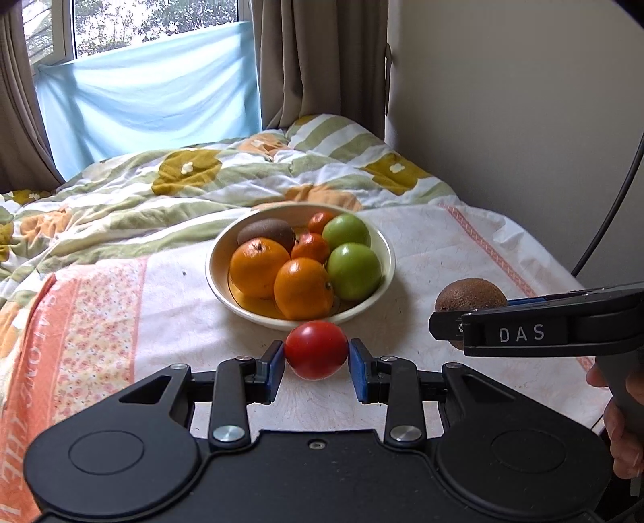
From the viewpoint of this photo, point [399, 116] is 124 centimeters away.
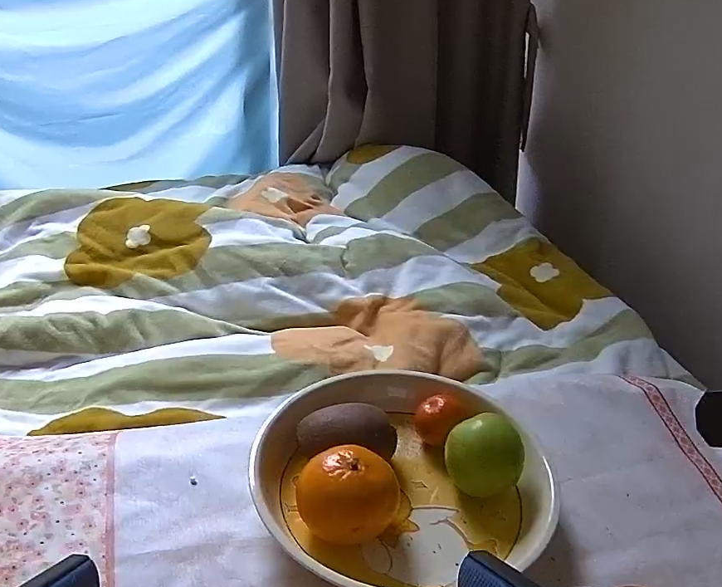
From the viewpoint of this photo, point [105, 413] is 70 centimeters away.
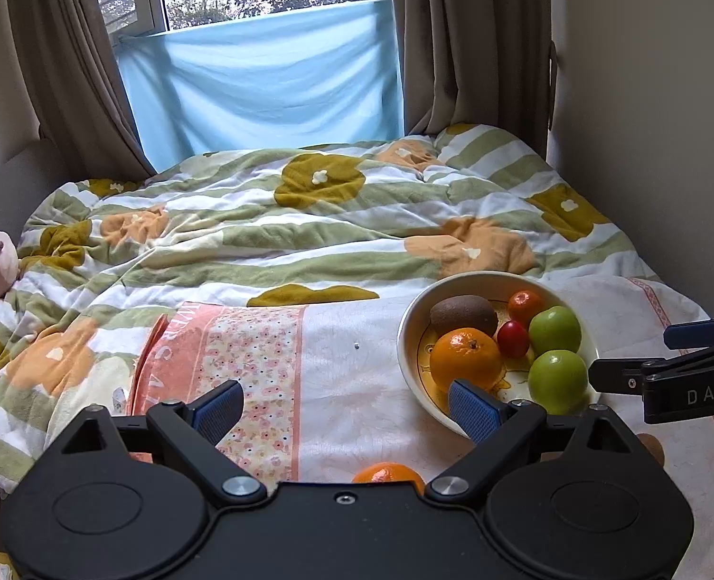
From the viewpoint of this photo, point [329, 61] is 122 centimeters away.
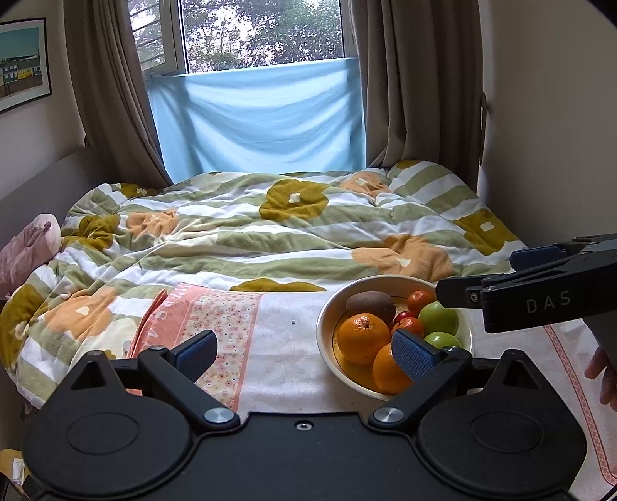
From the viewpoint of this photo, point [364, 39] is 94 centimeters away.
